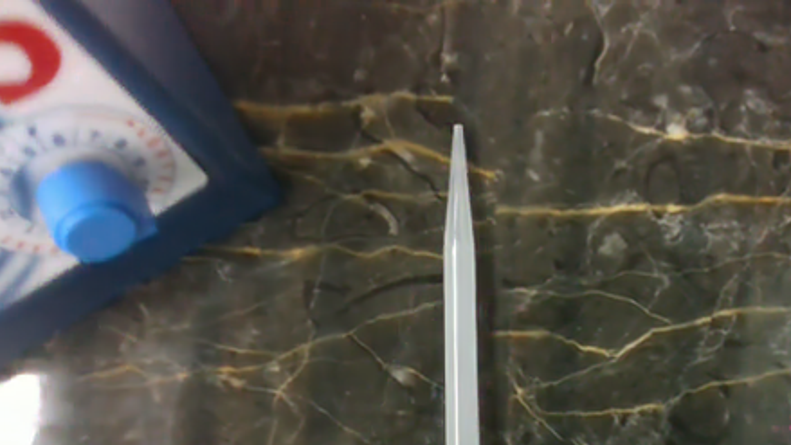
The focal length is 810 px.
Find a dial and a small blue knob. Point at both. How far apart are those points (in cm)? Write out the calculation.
Dial: pixel (72, 136), depth ≈ 18.9 cm
Small blue knob: pixel (94, 206), depth ≈ 18.9 cm
Gap in the image plane ≈ 1.7 cm
Depth gap = 18.9 − 18.9 = 0.0 cm
Distance = √(gap in the image plane² + depth gap²) = √(1.7² + 0.0²) = 1.7 cm
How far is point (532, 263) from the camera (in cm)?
27.2
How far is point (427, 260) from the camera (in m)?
0.27
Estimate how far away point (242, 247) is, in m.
0.27
